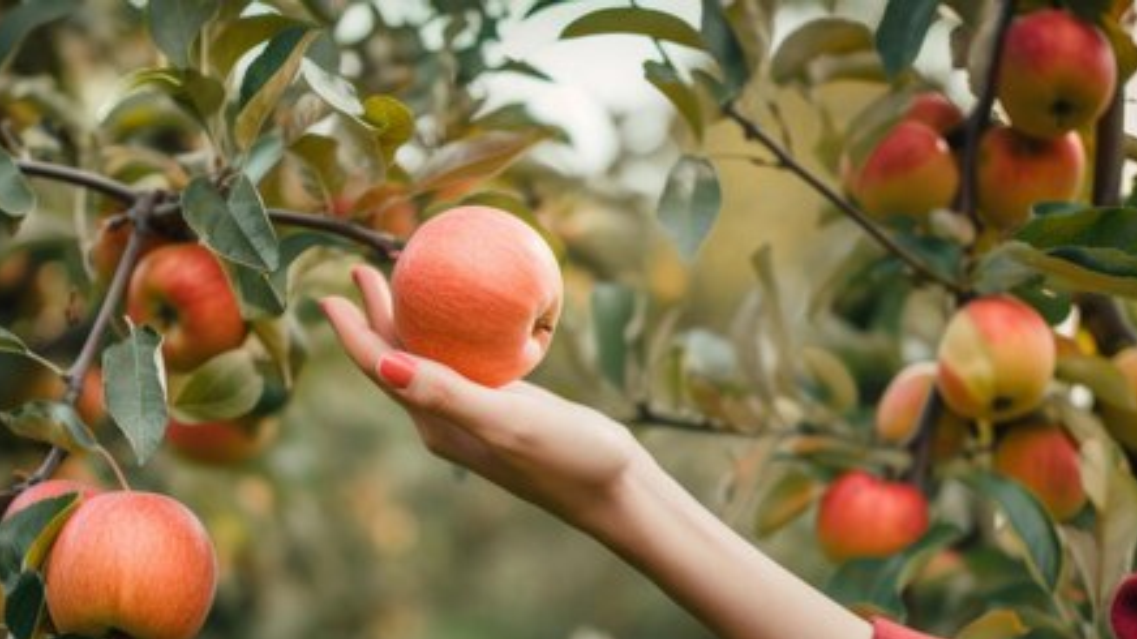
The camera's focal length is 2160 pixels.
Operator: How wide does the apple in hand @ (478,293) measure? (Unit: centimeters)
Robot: 8.0
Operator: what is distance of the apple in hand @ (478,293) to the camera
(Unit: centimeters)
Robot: 96.5
